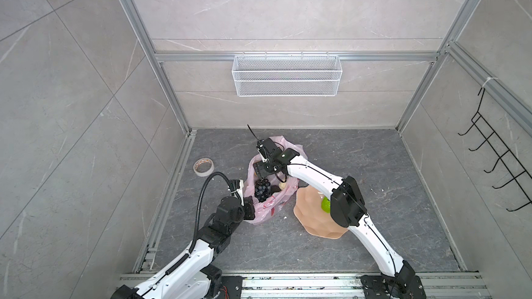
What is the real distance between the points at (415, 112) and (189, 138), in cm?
120.8
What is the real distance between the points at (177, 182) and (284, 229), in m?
0.547
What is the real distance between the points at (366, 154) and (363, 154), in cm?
1.5
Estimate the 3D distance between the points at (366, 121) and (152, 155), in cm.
107.6
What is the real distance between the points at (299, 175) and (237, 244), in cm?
38.1
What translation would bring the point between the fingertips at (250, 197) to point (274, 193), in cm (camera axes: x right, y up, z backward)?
9.0, 1.6, 1.1
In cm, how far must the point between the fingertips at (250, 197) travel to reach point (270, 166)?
14.6
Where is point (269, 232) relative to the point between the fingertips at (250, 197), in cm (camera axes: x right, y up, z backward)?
7.1, -14.1, -1.8
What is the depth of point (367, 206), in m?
0.944
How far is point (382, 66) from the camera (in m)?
0.985
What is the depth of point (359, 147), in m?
1.154
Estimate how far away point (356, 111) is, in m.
1.179
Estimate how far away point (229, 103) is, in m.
1.137
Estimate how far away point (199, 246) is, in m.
0.573
